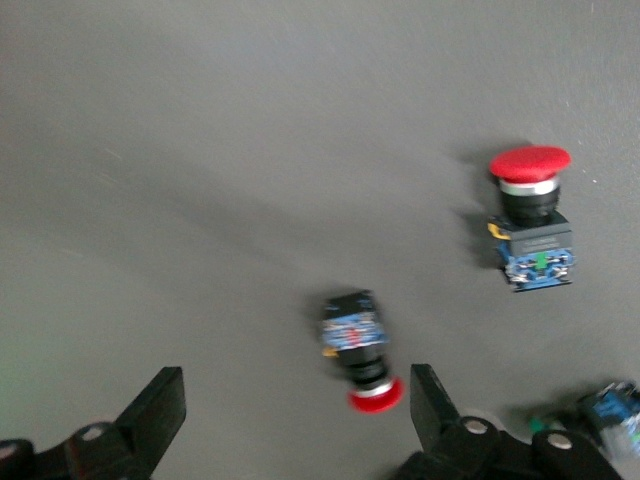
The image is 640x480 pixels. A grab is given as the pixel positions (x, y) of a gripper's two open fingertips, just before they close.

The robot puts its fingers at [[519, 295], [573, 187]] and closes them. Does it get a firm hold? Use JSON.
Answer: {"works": true}

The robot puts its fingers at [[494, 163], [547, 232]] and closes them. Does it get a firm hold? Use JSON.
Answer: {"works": false, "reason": "too_narrow"}

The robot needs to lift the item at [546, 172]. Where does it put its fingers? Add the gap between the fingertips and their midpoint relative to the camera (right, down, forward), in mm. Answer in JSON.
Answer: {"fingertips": [[469, 223], [572, 206]], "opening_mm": 58, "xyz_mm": [116, -17, 227]}

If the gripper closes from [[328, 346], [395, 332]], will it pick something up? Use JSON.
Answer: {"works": true}

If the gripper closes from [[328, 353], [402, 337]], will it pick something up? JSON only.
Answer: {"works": true}

